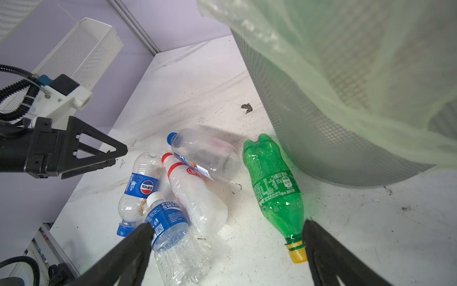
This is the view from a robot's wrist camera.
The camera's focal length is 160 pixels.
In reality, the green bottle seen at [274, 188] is 6 cm wide.
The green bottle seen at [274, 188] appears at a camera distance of 21 cm.
